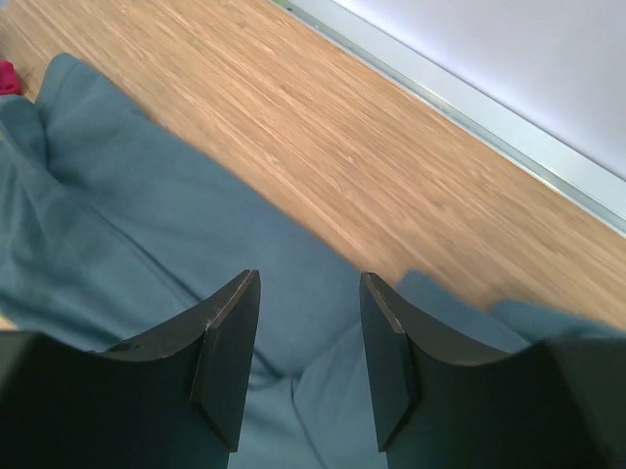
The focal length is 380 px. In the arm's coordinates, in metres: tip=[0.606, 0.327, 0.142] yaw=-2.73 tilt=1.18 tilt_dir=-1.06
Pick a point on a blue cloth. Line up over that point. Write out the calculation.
Blue cloth: pixel (124, 227)
Where the gripper would land: (346, 308)
Error right in the image ≈ -0.181 m
Error up in the image ≈ 0.068 m
Image right, in the arm's axes = (cos(yaw), sin(yaw)) = (cos(-2.73), sin(-2.73)) = (-0.916, -0.400)
Image up, in the arm's axes = (-sin(yaw), cos(yaw)) = (0.400, -0.916)
Move = error right × image right + error up × image up = -0.181 × (-0.916, -0.400) + 0.068 × (0.400, -0.916) = (0.193, 0.010) m
New position = tip + move = (0.606, 0.327) + (0.193, 0.010) = (0.799, 0.337) m
Distance to move = √(0.193² + 0.010²) = 0.193 m
Lined up to begin with (within 0.02 m)? 0.193 ≥ 0.02, so no
